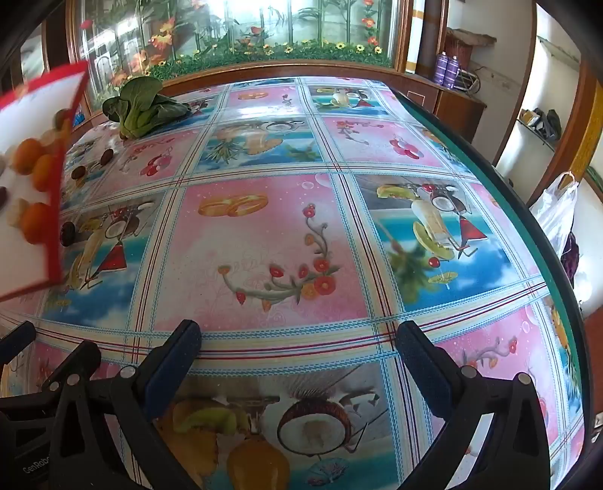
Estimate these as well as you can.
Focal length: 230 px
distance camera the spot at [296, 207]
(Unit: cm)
16.7 centimetres.

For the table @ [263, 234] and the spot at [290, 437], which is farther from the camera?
The table @ [263, 234].

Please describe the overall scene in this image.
A table covered with a pink and blue checked cloth, printed with fruit and flowers, fills most of the view. A leafy green vegetable and several small dark round items rest near the left side, beside a red-edged white container holding orange and brown round items. Black gripper fingers appear in the foreground, and a decorated window or glass panel with artificial-looking flowers is visible behind the table.

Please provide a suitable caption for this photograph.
A robotic gripper faces a table covered with a colourful patterned cloth.

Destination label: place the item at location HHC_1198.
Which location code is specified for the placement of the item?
The specified location code is HHC_1198.

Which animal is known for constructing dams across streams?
The beaver.

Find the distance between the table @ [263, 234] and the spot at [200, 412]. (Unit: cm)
11.4 centimetres.

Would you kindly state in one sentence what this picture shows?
The picture shows black gripper fingers before a table with a printed cloth, on which a green leafy vegetable and a few small dark round items have been placed.

